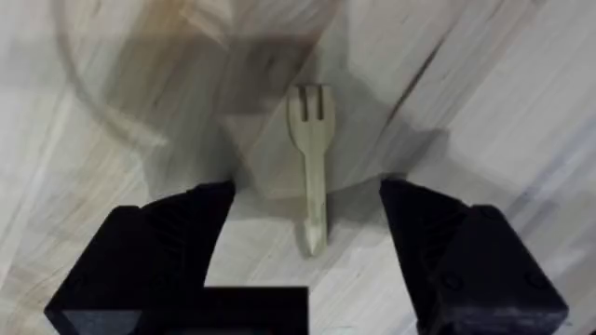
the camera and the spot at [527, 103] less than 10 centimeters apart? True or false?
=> false
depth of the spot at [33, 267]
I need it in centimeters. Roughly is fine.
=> 22 centimeters
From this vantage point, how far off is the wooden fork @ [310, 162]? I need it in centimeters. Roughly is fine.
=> 20 centimeters
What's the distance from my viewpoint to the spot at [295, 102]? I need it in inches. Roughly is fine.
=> 7 inches
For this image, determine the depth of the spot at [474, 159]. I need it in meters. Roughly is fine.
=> 0.21 meters
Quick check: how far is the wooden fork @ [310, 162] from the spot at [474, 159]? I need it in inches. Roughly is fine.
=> 4 inches
